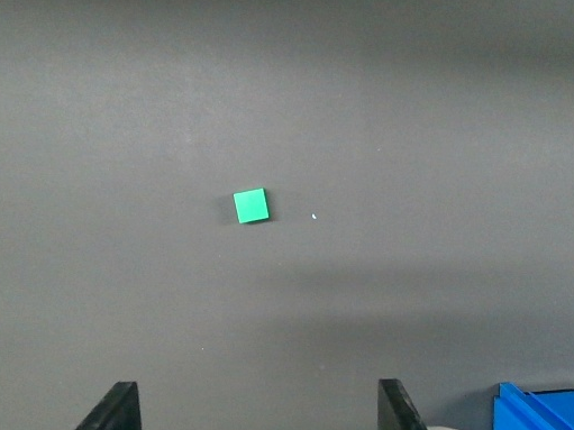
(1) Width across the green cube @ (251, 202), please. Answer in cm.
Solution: I'd say 4 centimeters.
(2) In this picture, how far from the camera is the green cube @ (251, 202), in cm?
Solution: Roughly 53 centimeters.
